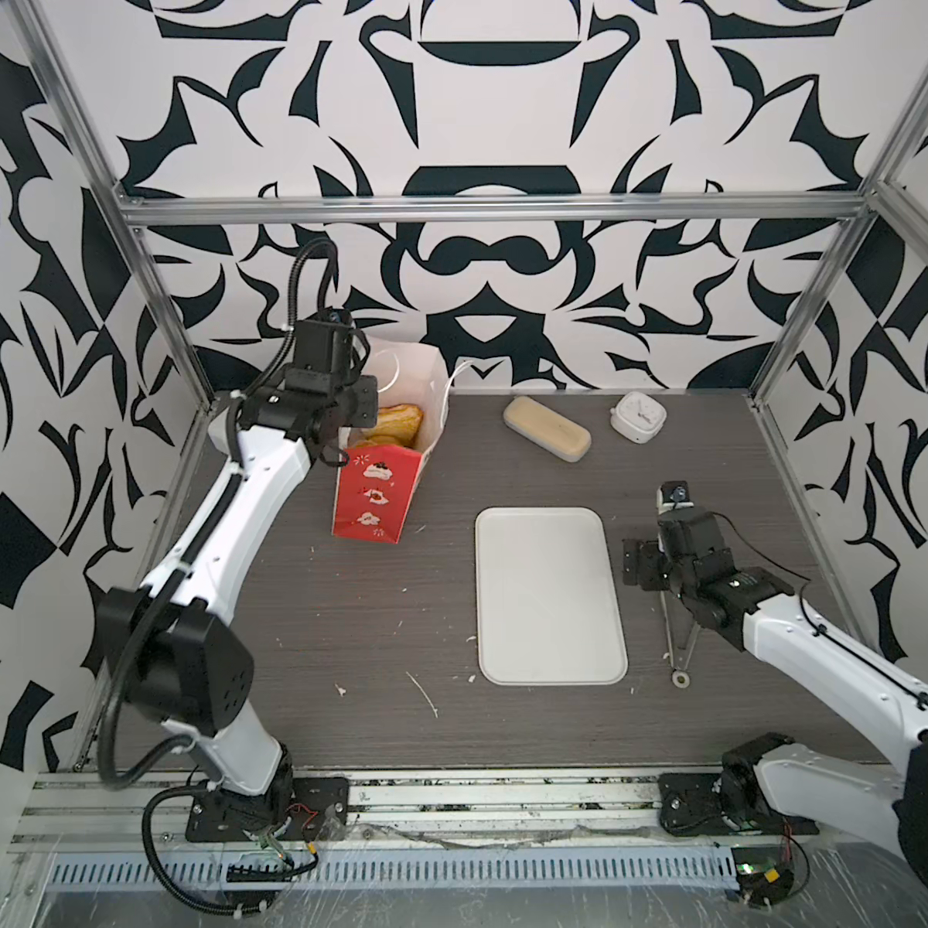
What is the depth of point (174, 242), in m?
1.021
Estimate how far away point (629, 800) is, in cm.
76.5
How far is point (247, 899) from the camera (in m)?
0.685
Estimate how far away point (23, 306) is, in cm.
76.3
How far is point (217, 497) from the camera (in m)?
0.501
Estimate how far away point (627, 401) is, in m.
1.168
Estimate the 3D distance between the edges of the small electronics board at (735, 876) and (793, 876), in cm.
6.9
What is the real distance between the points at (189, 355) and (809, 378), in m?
1.215
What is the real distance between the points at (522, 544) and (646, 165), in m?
0.638
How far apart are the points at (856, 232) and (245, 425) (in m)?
1.012
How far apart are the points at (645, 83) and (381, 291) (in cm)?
53.7
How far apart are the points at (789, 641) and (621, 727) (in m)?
0.352
